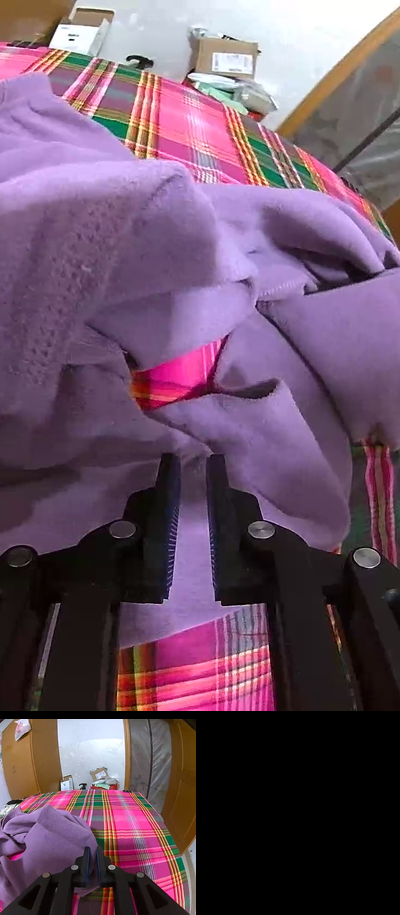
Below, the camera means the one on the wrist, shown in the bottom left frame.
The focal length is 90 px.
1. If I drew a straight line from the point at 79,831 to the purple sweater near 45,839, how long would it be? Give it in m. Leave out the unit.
0.051
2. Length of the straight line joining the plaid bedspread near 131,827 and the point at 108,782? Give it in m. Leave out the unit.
0.910
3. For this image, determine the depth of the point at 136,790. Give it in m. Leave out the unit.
1.513
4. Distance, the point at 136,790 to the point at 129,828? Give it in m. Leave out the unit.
1.500
